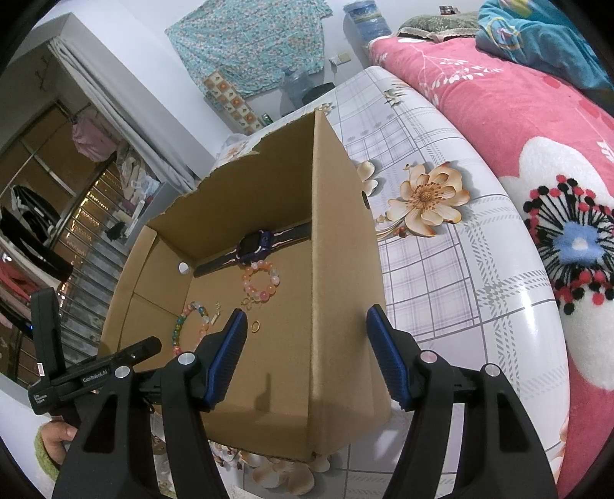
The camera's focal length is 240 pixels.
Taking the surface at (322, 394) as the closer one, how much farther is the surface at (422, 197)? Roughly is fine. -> 13 cm
